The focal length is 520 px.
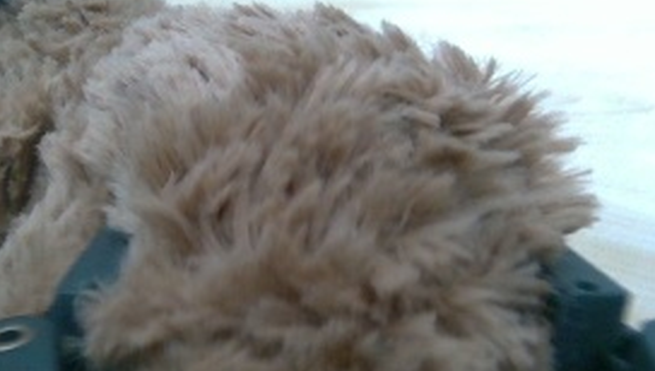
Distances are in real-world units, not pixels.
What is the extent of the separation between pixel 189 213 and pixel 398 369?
36 mm

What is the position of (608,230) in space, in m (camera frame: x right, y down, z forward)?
(0.090, 0.015, 0.179)

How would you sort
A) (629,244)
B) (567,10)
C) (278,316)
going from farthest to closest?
(567,10)
(629,244)
(278,316)

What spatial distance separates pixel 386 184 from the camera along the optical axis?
7.6cm

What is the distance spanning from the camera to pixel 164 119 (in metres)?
0.080

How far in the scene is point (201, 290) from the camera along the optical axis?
7.1 cm

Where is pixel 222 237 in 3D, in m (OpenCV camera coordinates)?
(-0.015, 0.007, 0.074)

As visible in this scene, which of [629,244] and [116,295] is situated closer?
[116,295]

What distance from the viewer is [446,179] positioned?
0.077 meters

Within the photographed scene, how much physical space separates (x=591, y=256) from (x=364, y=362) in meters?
0.129

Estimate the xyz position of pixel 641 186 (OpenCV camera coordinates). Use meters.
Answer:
(0.106, 0.001, 0.190)

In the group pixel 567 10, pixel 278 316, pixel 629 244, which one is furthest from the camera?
pixel 567 10

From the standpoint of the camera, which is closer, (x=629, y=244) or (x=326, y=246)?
(x=326, y=246)

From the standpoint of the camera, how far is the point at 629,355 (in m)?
0.077

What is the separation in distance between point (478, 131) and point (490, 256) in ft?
0.060

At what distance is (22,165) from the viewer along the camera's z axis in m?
0.116

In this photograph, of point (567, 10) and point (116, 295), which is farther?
point (567, 10)

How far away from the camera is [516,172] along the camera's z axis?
0.266 ft

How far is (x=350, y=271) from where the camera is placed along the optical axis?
72mm

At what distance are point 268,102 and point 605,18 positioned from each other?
0.250 metres

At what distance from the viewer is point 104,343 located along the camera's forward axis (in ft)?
0.223

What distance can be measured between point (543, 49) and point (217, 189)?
0.235 metres

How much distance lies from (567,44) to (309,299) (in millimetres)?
239
